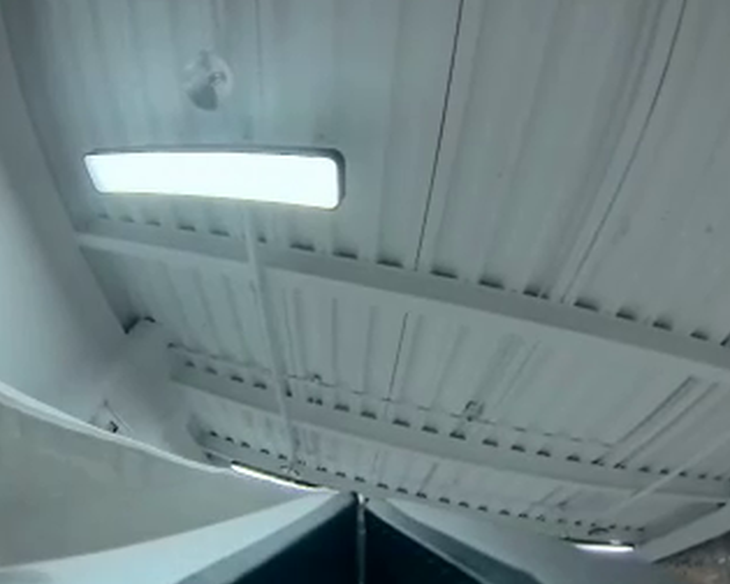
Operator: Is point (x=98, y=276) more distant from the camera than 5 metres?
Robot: nope
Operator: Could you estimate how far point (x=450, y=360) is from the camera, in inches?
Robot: about 79.4 inches
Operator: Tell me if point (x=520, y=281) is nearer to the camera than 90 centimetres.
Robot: nope
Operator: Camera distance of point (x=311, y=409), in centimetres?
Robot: about 271.0 centimetres
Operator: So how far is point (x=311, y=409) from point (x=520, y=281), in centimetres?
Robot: about 192.1 centimetres
